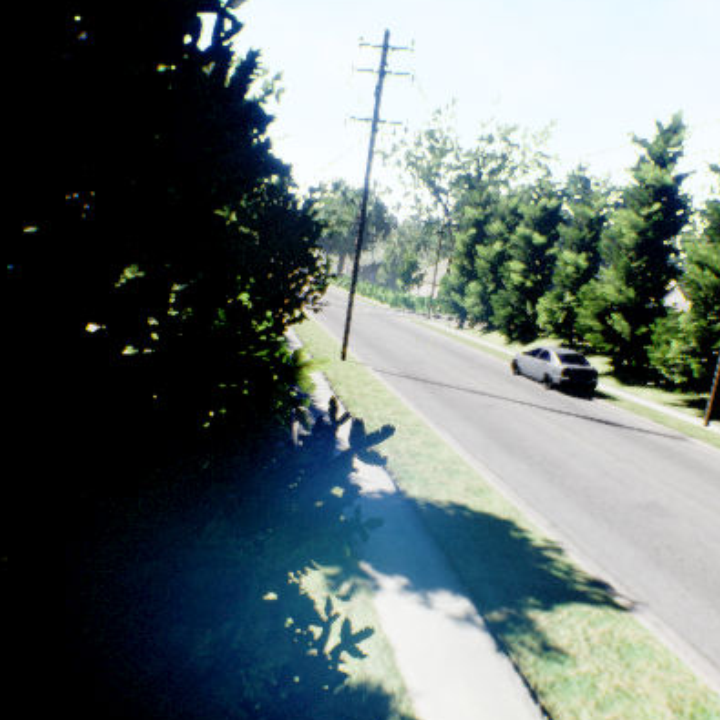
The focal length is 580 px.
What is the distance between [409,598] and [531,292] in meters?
34.0

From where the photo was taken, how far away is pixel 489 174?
63.8 m

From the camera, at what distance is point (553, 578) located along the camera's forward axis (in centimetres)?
732

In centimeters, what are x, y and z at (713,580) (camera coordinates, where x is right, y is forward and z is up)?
(517, 804, -322)

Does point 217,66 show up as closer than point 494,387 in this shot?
Yes

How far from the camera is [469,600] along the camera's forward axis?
6586 mm

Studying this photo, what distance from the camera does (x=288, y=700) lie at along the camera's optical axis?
134 inches

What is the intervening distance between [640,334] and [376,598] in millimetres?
24821

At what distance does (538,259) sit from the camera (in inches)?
1503

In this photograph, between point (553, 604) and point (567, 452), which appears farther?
point (567, 452)

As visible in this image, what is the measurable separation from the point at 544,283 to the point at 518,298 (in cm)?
190

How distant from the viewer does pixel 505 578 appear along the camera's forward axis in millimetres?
7183

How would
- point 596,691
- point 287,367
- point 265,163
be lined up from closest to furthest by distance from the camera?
point 265,163, point 287,367, point 596,691

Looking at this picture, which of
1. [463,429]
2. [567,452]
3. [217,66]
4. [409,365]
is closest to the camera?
[217,66]

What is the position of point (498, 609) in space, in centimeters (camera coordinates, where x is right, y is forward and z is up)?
(159, 645, -285)

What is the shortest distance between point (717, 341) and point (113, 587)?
24.1 m

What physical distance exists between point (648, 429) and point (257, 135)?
1555cm

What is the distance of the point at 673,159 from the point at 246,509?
100.0 feet

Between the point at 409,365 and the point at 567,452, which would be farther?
the point at 409,365

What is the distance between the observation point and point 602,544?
29.1 feet

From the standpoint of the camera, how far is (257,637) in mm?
2291

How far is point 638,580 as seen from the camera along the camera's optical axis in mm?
7796

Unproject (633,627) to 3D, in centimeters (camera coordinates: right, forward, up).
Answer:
(315, 638, -308)
